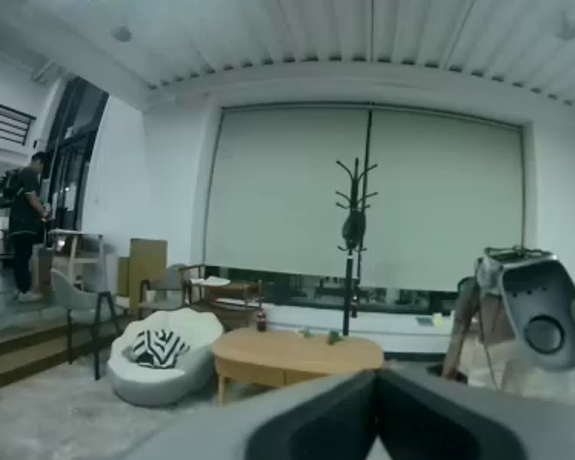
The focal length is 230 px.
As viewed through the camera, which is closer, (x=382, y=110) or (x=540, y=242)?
(x=540, y=242)

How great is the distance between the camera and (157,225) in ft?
8.922

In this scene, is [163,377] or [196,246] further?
[196,246]

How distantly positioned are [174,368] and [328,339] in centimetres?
102.0

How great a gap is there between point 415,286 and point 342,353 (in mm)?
1192

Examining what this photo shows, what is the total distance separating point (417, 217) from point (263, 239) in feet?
5.097

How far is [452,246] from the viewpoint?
5.959 ft

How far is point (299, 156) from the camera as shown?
94.97 inches

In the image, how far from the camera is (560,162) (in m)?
1.278

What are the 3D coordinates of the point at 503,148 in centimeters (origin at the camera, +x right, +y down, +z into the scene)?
(213.9, -95.3, 168.9)

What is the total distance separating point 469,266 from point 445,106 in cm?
168.2

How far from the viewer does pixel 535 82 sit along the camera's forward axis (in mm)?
1253

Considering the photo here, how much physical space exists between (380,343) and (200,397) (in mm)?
1499

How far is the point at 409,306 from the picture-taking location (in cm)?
200.9

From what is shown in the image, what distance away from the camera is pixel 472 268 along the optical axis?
1.724 metres

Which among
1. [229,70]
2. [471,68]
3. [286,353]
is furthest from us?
[229,70]

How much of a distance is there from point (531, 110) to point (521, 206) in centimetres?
105.8

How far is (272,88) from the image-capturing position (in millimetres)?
2347

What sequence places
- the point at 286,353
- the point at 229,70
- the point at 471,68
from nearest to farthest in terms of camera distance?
1. the point at 286,353
2. the point at 471,68
3. the point at 229,70

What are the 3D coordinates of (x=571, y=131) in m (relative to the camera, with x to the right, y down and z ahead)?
(2.880, -1.253, 1.223)

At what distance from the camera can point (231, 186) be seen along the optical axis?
2648 mm

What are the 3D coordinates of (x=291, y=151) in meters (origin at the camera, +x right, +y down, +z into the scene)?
(0.016, -0.814, 2.445)

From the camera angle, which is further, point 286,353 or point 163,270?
point 163,270
